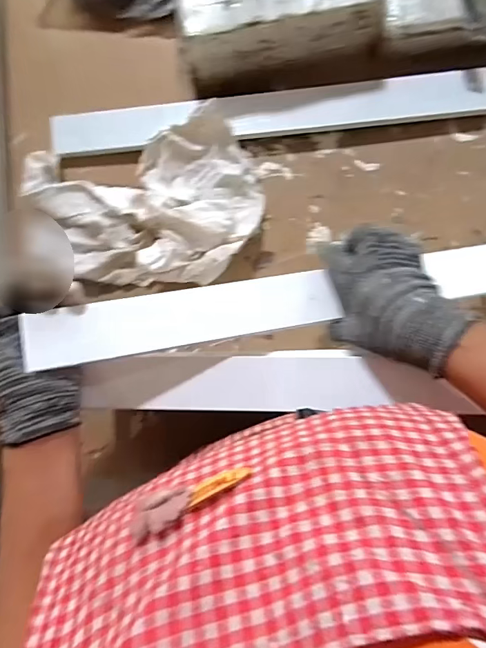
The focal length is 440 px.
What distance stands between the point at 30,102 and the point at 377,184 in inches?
19.15

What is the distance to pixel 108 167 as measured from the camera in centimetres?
59.0

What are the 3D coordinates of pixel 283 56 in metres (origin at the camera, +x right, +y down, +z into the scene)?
(0.049, -0.323, 0.514)

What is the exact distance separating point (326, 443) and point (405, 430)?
0.04m

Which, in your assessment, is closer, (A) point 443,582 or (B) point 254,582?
(A) point 443,582

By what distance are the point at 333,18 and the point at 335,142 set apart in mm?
134

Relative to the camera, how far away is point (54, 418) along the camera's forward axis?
14.16 inches

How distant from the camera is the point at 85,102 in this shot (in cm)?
60.8

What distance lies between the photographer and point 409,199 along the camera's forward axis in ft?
1.80

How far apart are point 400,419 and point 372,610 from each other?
0.11m

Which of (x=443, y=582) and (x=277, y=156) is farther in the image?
(x=277, y=156)

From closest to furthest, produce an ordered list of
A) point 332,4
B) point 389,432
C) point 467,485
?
point 467,485, point 389,432, point 332,4

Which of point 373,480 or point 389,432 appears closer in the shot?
point 373,480

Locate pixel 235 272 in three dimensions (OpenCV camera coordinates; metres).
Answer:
(-0.010, -0.066, 0.556)

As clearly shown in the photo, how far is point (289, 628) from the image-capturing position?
176 millimetres

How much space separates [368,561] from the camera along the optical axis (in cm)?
17.6

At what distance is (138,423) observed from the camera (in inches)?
22.81

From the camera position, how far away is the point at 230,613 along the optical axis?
0.614 feet

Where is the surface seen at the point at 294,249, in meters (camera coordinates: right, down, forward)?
(0.066, -0.097, 0.560)

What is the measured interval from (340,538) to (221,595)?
0.06 m

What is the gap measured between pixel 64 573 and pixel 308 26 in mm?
560

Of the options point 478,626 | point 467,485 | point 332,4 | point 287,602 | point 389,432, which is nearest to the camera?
point 478,626

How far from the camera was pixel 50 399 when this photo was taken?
0.36 m
